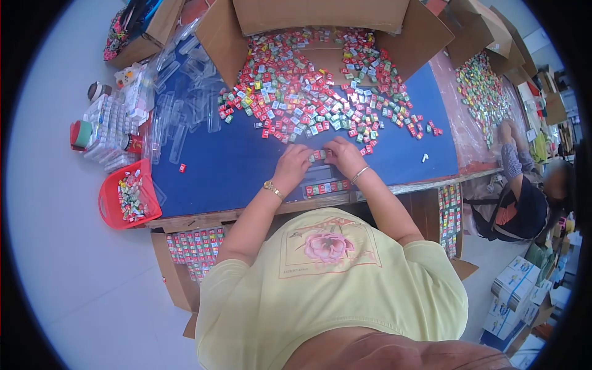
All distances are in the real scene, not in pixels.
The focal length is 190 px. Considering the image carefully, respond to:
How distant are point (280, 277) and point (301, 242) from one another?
75 mm

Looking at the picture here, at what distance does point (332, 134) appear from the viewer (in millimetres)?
527

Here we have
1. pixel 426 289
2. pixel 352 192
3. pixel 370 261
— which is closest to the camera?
pixel 426 289

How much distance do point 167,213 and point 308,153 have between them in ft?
1.689

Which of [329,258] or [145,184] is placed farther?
[145,184]

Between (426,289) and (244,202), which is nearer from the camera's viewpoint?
(426,289)

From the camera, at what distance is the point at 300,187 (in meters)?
0.535

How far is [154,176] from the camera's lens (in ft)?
1.778

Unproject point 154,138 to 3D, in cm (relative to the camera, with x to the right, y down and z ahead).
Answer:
(-51.9, -17.9, 53.4)

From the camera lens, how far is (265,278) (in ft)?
0.782

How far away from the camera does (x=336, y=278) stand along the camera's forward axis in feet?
0.725

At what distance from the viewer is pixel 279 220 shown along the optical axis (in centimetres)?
46.6

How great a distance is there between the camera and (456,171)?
0.512m

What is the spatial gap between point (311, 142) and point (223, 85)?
0.350 metres

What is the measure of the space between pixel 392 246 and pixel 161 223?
2.208 ft

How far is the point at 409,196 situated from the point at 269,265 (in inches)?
24.79

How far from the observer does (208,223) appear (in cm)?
51.9

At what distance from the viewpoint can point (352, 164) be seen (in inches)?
17.03

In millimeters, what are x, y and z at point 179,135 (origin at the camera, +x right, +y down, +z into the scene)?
(-395, -174, 533)

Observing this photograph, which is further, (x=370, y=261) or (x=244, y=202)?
(x=244, y=202)

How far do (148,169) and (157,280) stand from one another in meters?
0.640

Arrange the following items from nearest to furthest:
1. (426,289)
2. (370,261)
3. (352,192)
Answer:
1. (426,289)
2. (370,261)
3. (352,192)

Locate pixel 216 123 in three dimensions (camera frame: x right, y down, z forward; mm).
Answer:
(-250, -200, 530)
